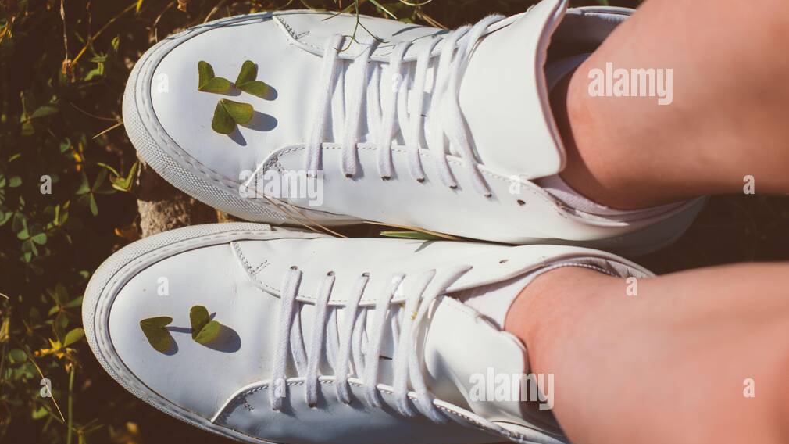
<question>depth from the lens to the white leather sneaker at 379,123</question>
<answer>about 493 mm</answer>
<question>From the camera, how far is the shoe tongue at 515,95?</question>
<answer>about 432 mm</answer>
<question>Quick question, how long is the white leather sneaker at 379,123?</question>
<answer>about 273 mm</answer>
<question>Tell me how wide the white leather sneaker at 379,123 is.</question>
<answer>about 94 mm</answer>
